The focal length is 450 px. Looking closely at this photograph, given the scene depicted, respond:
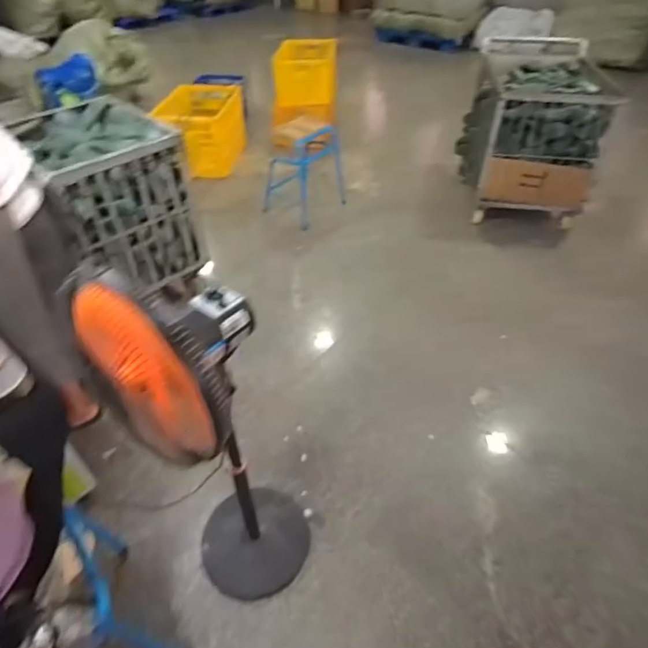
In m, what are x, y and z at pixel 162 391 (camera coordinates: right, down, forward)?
(-0.244, 0.103, 0.680)

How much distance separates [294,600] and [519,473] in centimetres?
87.4

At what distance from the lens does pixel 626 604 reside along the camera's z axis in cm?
125.4

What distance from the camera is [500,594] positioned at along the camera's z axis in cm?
128.1

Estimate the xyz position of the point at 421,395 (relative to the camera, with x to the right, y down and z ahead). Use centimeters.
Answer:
(39.5, 29.0, 182.5)

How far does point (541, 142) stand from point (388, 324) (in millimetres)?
1439

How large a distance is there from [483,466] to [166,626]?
113.9cm

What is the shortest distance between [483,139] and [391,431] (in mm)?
1791

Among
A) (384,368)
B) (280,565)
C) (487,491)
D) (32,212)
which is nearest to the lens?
(32,212)

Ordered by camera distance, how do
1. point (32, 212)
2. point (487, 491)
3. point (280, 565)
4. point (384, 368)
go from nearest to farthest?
point (32, 212) < point (280, 565) < point (487, 491) < point (384, 368)

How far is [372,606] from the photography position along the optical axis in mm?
1284

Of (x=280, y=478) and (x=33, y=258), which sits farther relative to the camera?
(x=280, y=478)

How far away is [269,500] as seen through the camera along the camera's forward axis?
1.49 m

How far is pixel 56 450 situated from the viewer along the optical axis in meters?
1.02

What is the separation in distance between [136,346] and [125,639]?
105.0 cm

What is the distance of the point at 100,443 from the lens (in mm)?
1479

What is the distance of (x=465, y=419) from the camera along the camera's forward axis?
5.779 feet

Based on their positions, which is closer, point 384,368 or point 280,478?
point 280,478

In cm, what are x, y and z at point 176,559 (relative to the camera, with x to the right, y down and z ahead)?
(-45.3, 72.3, 138.1)

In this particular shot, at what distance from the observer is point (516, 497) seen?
1.58m

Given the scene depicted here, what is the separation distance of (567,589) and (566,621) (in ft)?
0.26

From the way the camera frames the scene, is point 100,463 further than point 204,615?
Yes

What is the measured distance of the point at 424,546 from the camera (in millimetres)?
1386
